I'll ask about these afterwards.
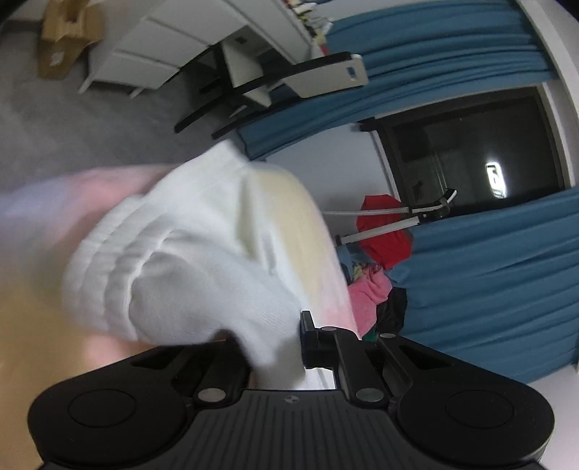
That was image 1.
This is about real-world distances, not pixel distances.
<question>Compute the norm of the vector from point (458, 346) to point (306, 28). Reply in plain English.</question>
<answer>The direct distance between point (458, 346) and point (306, 28) works out to 2.4 m.</answer>
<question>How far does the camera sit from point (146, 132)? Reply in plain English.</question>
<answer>The estimated depth of point (146, 132) from the camera is 1.1 m.</answer>
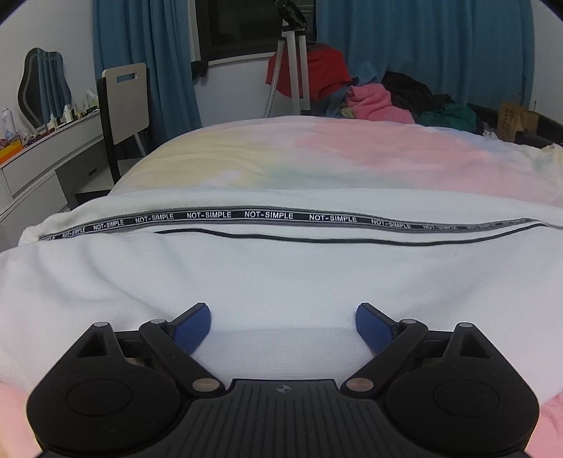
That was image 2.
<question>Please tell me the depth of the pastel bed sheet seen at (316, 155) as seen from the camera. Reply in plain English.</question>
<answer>From the viewpoint of this photo, the pastel bed sheet seen at (316, 155) is 0.4 m away.</answer>
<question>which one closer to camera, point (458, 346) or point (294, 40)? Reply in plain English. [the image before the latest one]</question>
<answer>Point (458, 346) and point (294, 40) differ in depth, and the closer of them is point (294, 40).</answer>
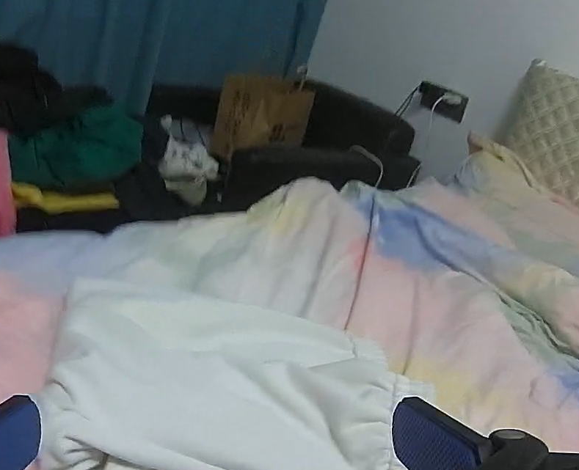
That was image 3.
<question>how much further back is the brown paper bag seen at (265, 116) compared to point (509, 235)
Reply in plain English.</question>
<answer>From the camera, the brown paper bag seen at (265, 116) is more distant than point (509, 235) by 0.4 m.</answer>
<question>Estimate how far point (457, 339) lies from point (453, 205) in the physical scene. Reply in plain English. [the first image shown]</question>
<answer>The direct distance between point (453, 205) and point (457, 339) works out to 1.0 m.</answer>
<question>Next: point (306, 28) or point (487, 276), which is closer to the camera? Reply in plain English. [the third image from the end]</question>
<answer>Between point (306, 28) and point (487, 276), the one more in the foreground is point (306, 28).</answer>
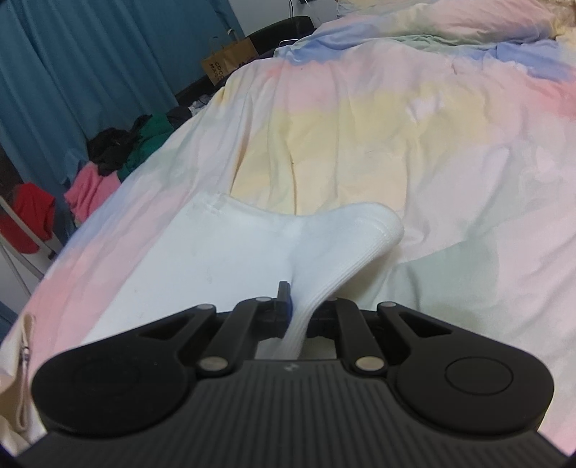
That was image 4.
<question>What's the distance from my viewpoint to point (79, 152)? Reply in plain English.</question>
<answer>The scene depth at point (79, 152) is 1.0 m.</answer>
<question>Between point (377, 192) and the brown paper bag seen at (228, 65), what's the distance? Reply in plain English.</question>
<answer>A straight line from point (377, 192) to the brown paper bag seen at (228, 65) would be 1.2 m long.</answer>
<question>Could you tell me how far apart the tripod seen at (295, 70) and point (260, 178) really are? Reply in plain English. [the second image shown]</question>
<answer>Point (260, 178) lies at a distance from the tripod seen at (295, 70) of about 0.9 m.</answer>
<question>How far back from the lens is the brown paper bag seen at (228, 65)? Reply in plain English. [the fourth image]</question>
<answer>Looking through the camera, the brown paper bag seen at (228, 65) is about 1.0 m away.</answer>
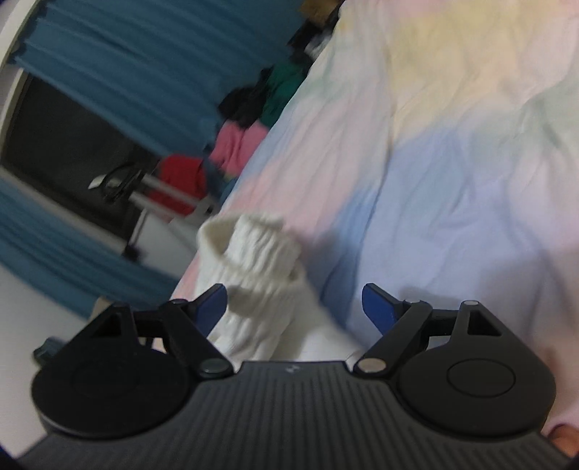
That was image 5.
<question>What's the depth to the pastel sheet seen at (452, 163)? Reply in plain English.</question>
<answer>The photo places the pastel sheet seen at (452, 163) at a depth of 0.2 m.</answer>
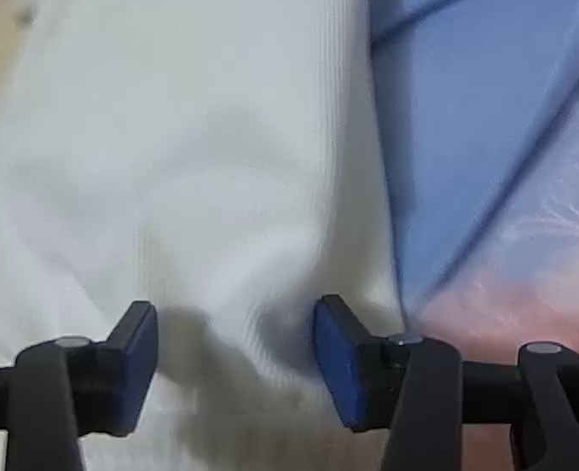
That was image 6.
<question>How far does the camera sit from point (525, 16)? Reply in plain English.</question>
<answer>From the viewpoint of this photo, point (525, 16) is 0.2 m away.</answer>
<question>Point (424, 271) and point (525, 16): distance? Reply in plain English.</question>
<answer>A string stretched from point (424, 271) to point (525, 16) would measure 0.1 m.</answer>
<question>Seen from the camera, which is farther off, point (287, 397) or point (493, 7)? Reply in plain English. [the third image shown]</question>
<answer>Between point (287, 397) and point (493, 7), the object deeper in the scene is point (493, 7).</answer>
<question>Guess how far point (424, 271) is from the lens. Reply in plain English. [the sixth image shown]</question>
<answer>Along the camera's viewing axis, point (424, 271) is 0.2 m out.</answer>
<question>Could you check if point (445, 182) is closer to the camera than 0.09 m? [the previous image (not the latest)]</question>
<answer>No</answer>
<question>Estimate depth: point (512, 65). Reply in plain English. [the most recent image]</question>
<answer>Point (512, 65) lies at roughly 0.2 m from the camera.</answer>
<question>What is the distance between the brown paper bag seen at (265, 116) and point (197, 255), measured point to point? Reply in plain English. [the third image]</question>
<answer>The distance of the brown paper bag seen at (265, 116) from point (197, 255) is about 0.8 m.</answer>
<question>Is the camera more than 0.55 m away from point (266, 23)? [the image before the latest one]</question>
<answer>Yes</answer>
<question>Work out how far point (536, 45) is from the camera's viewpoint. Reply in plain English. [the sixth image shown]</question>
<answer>Measured from the camera, point (536, 45) is 0.2 m away.</answer>
